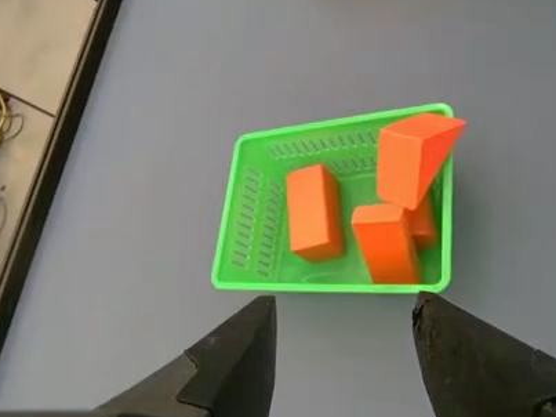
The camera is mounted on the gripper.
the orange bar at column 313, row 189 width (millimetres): 36
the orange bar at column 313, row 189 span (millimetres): 66
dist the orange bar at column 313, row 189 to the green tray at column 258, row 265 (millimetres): 67
